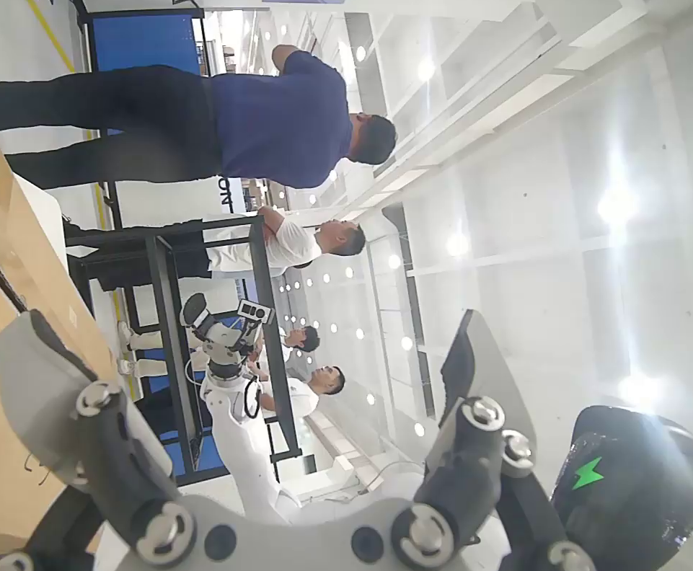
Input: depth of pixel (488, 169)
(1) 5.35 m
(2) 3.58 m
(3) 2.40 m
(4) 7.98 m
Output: (1) 5.35 m
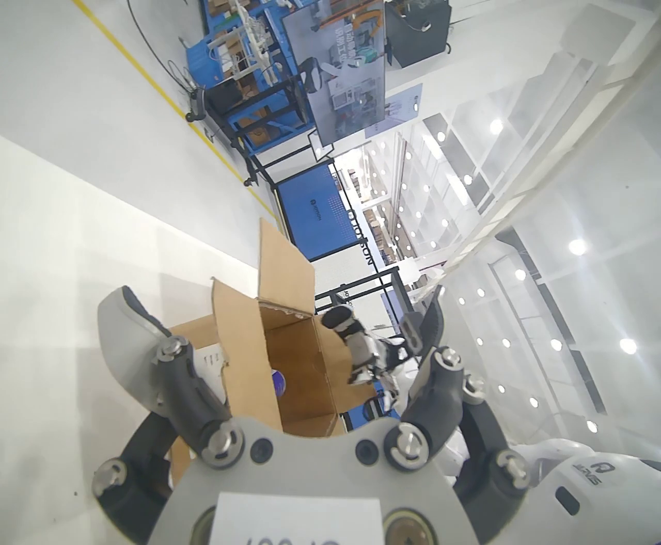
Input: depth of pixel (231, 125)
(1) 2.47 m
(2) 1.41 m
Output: (1) 2.47 m
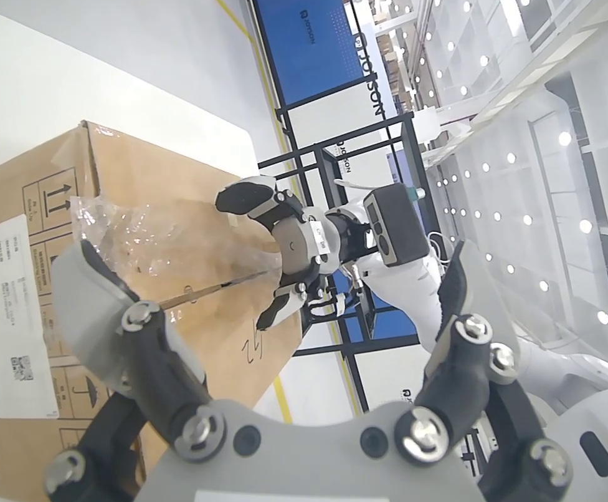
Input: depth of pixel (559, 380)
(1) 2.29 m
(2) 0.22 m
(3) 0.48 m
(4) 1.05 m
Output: (3) 0.48 m
